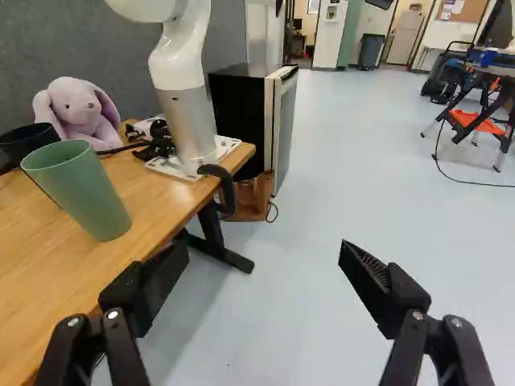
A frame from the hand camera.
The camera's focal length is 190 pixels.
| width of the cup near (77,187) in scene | 88 mm |
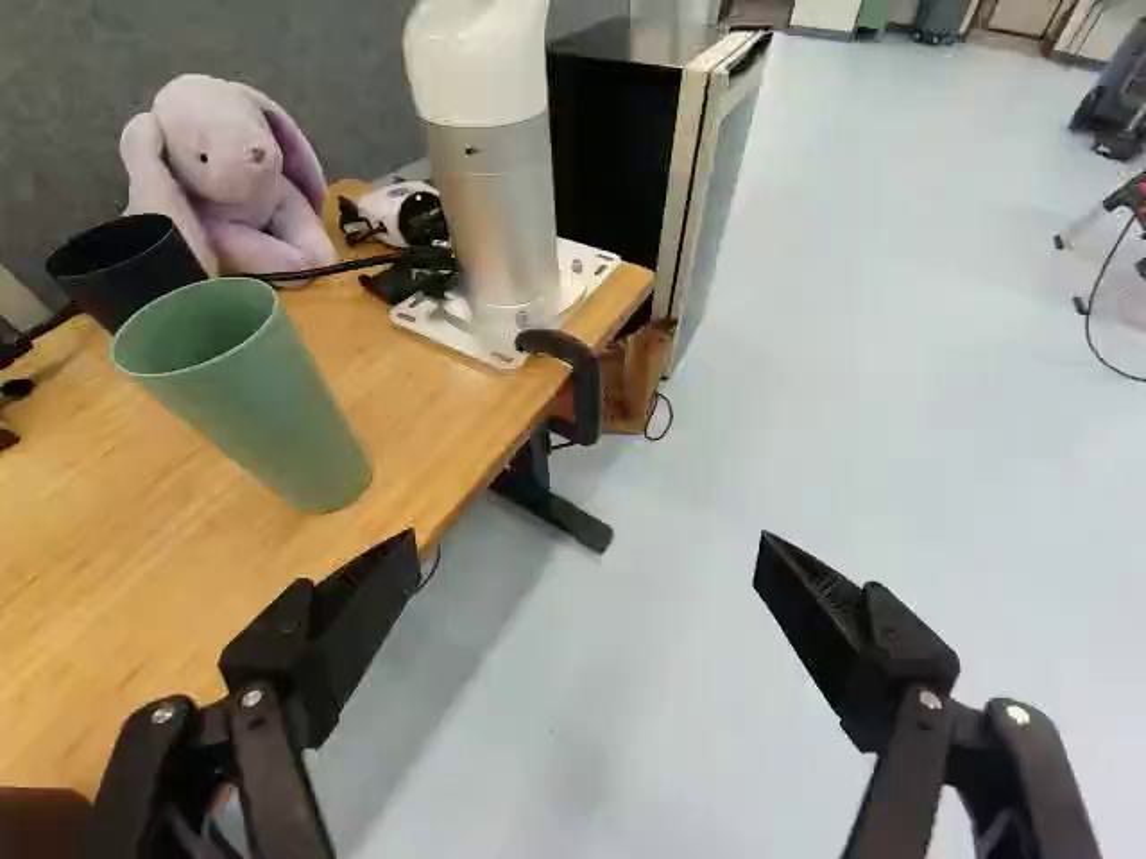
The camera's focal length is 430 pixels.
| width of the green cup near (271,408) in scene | 84 mm |
